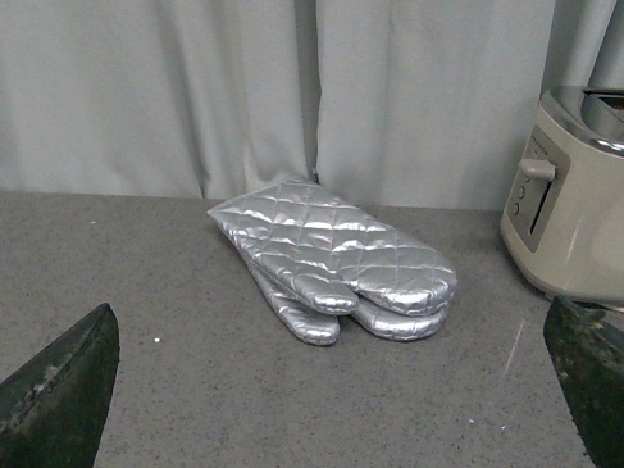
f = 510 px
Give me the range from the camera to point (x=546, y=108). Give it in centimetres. 51.8 cm
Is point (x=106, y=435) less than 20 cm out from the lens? Nope
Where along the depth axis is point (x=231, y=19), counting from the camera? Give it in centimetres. 55.4 cm
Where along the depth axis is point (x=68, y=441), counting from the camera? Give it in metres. 0.077 m
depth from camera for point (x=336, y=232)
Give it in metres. 0.572 m
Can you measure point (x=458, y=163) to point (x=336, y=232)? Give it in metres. 0.197 m
